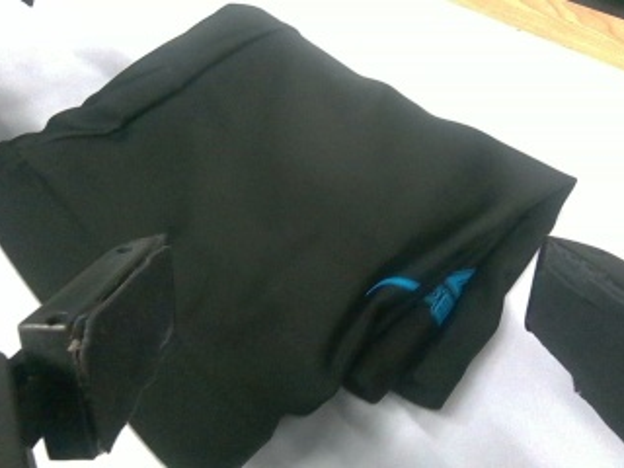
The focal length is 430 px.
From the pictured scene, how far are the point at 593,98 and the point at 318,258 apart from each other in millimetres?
187

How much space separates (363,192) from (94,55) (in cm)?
21.9

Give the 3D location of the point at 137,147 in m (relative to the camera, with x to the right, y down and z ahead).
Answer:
(-0.076, -0.038, 0.183)

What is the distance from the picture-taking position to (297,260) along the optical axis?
0.172 metres

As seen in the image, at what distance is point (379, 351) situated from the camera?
14.3 centimetres

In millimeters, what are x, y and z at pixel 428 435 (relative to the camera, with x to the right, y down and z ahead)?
(38, 67, 140)

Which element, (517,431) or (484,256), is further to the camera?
(484,256)

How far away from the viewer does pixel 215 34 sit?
213mm

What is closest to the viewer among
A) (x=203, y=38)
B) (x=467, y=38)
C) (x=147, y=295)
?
(x=147, y=295)

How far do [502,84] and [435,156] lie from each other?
8.5 centimetres

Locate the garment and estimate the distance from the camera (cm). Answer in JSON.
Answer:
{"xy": [266, 195], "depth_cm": 18.6}

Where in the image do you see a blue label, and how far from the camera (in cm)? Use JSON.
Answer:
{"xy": [445, 303], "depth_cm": 15.7}

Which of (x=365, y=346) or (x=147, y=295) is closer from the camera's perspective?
(x=147, y=295)

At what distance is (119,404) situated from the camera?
0.226ft

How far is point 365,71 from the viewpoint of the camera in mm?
260

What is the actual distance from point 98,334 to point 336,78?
7.55 inches

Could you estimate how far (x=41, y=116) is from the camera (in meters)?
0.248

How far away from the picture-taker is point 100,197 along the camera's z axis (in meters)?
0.164

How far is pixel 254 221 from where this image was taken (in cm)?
17.9
